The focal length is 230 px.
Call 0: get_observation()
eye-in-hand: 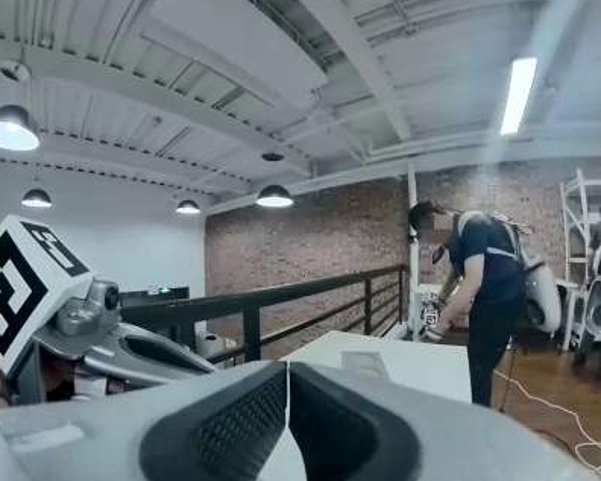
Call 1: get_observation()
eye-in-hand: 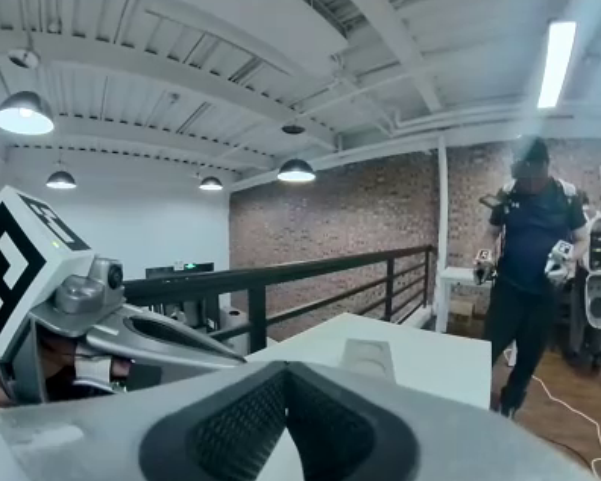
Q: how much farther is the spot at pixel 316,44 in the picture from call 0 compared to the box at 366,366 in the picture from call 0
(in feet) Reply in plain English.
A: The spot at pixel 316,44 in the picture from call 0 is farther by 3.7 feet.
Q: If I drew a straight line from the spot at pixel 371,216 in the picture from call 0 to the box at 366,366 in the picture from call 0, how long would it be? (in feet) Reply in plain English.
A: Around 10.6 feet.
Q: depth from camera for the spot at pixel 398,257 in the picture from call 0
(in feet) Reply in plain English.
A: That's 10.8 feet.
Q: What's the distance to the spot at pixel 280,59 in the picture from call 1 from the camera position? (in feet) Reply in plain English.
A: 5.8 feet from the camera.
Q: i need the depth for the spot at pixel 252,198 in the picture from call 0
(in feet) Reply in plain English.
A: It's about 15.8 feet away.
